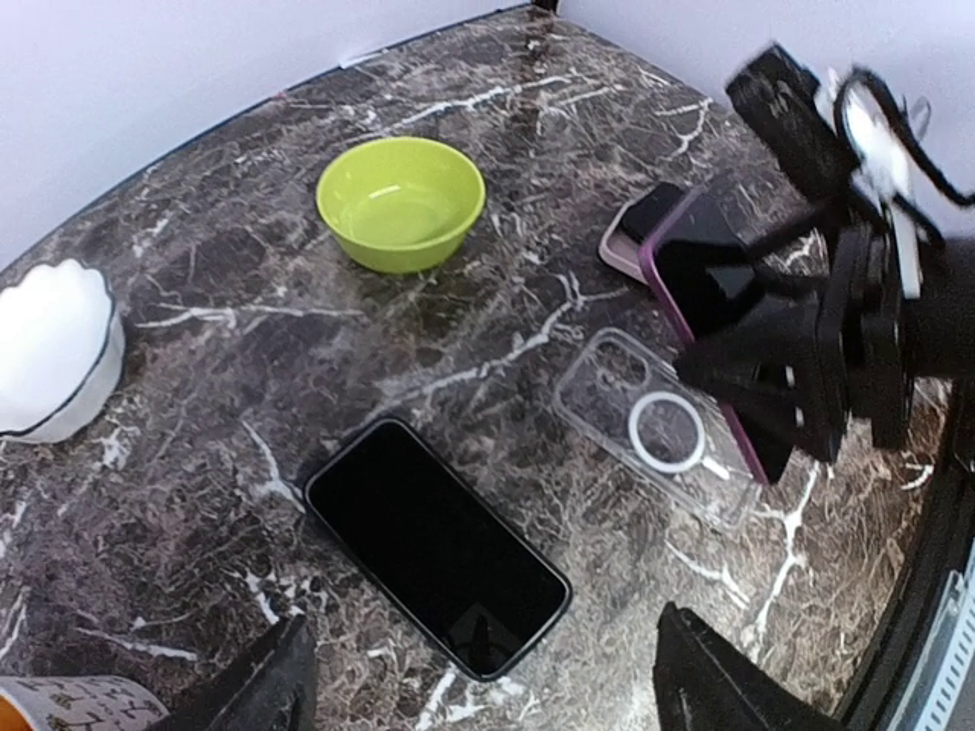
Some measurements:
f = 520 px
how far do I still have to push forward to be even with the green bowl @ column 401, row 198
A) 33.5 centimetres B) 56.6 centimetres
A) 33.5 centimetres

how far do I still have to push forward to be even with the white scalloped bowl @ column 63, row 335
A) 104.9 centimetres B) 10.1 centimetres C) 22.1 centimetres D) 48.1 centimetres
C) 22.1 centimetres

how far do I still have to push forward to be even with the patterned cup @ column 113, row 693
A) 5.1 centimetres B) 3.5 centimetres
B) 3.5 centimetres

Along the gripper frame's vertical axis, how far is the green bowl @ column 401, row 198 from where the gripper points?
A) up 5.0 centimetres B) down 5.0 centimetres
A) up 5.0 centimetres

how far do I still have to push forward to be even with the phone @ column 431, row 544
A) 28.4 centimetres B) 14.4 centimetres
B) 14.4 centimetres

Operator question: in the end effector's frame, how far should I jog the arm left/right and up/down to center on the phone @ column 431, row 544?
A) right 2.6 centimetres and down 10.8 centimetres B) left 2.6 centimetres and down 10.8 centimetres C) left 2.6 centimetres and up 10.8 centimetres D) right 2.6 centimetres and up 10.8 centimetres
B) left 2.6 centimetres and down 10.8 centimetres

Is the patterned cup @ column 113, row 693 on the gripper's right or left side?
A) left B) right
A) left

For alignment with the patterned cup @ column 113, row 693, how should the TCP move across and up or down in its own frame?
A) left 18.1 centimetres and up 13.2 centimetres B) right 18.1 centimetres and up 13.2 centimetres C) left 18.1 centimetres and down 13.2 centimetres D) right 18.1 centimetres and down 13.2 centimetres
C) left 18.1 centimetres and down 13.2 centimetres

